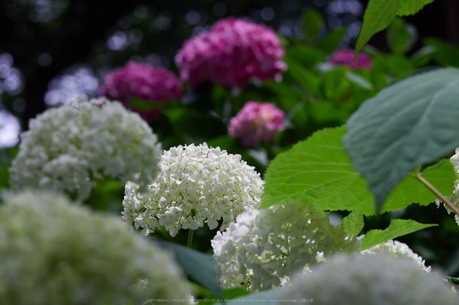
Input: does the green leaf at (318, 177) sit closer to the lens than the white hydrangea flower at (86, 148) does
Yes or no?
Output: No
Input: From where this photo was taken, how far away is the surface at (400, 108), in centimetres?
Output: The depth is 66.5 centimetres.
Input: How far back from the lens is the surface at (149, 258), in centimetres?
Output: It's about 58.3 centimetres away.
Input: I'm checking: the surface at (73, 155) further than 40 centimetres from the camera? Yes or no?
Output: Yes
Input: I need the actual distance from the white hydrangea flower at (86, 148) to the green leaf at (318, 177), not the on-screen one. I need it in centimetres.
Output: Close to 30.8 centimetres.
